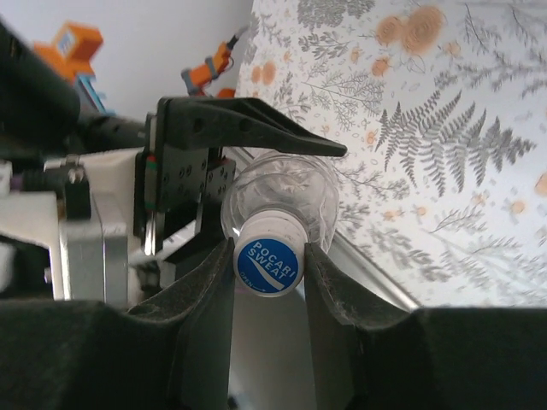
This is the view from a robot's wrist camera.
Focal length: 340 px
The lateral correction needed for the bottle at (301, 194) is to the right.
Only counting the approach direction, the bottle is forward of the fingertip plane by 37 millimeters.
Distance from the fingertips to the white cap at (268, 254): 21 millimeters.
